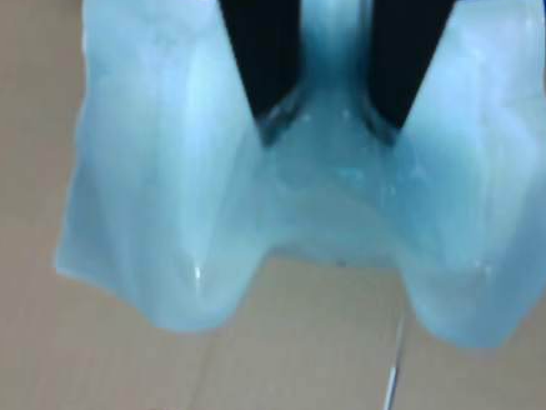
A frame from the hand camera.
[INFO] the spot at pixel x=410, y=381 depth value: 31 cm
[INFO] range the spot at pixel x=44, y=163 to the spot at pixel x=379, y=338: 16 cm
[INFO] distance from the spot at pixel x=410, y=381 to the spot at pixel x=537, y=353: 5 cm
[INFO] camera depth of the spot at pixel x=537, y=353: 32 cm
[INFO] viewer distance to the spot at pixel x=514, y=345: 32 cm
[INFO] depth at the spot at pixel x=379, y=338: 32 cm
